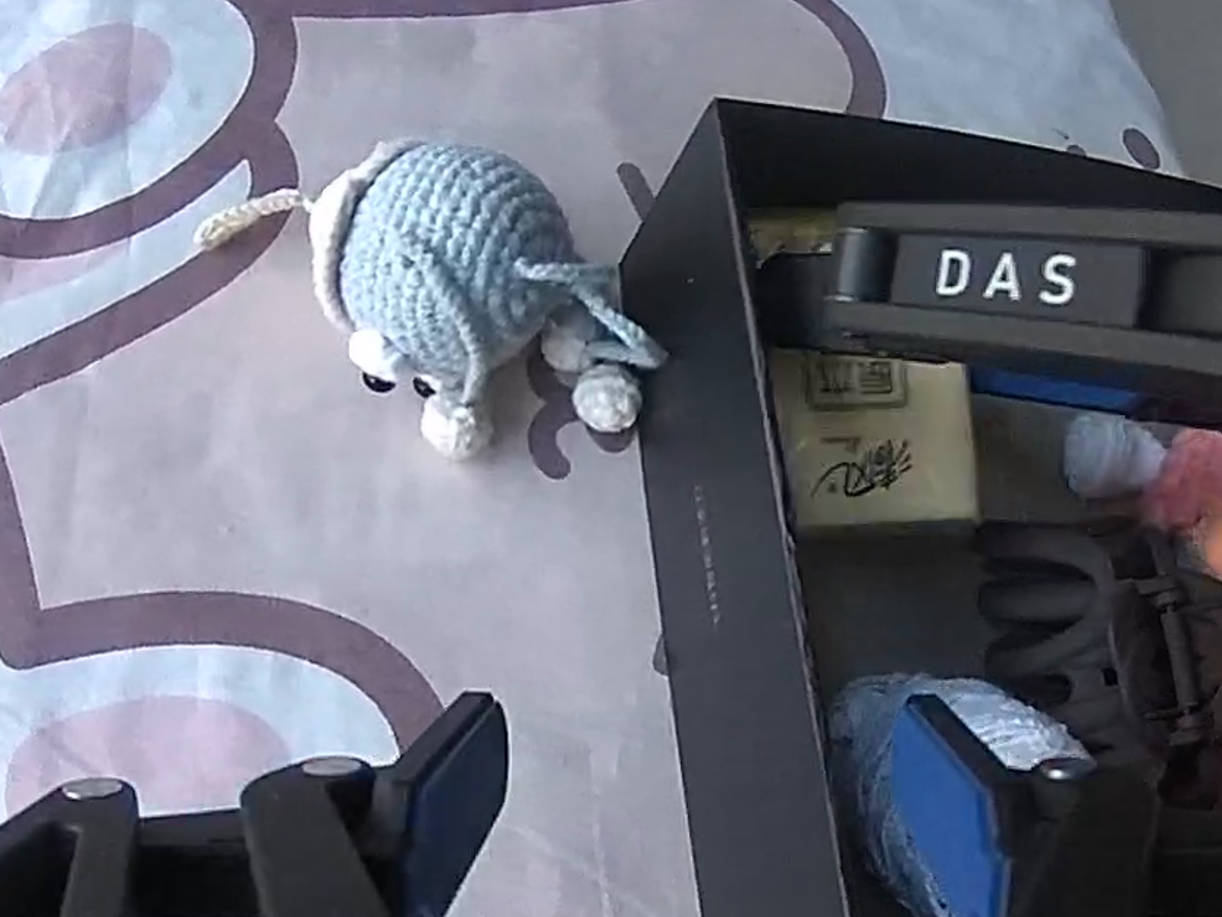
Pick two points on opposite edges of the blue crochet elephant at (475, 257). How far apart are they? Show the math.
True span ≈ 5.5 cm
Edge pixels: (367, 383), (542, 181)
Apparent span = √((542 − 367)² + (383 − 181)²) = 267 px
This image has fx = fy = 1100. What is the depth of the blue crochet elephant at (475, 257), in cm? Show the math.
Distance from the camera = focal length × true span ÷ apparent span = 1100 × 5.5 ÷ 267 = 22.7 cm
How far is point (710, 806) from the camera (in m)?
0.216
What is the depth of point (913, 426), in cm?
25.1
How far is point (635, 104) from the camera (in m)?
0.294
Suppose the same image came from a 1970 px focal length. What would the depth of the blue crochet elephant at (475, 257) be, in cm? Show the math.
Distance from the camera = focal length × true span ÷ apparent span = 1970 × 5.5 ÷ 267 = 40.6 cm
